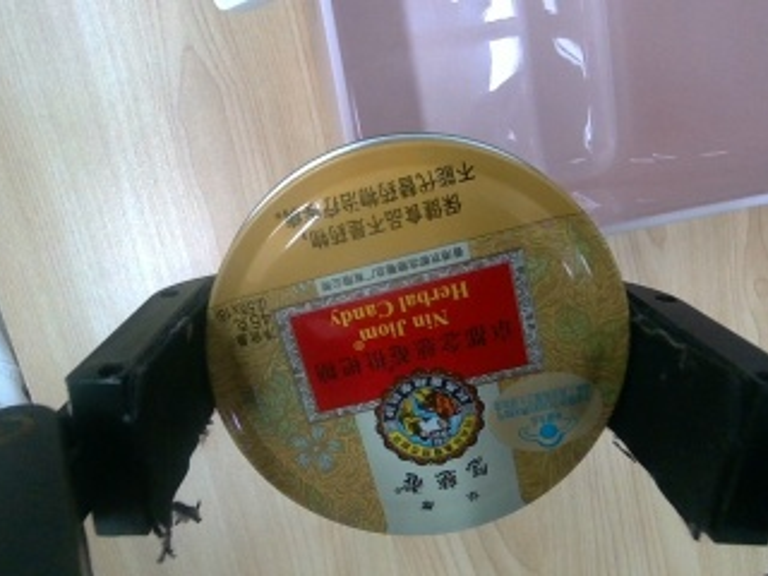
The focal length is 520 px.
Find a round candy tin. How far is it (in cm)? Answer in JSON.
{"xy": [416, 332], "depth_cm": 8.1}
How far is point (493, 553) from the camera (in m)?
0.316
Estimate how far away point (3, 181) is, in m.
0.257
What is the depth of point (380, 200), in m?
0.076
